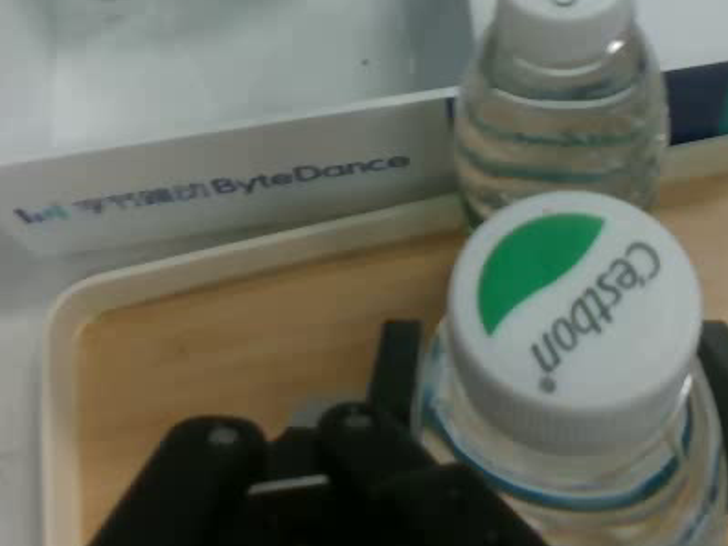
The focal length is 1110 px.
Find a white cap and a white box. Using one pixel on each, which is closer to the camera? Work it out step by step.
White cap: at (576, 295), depth: about 14.6 cm
White box: at (269, 92), depth: about 47.8 cm
Depths: 14.6 < 47.8
Closer: white cap
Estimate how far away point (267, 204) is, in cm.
43.5
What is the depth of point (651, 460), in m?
0.151
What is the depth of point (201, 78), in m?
0.487
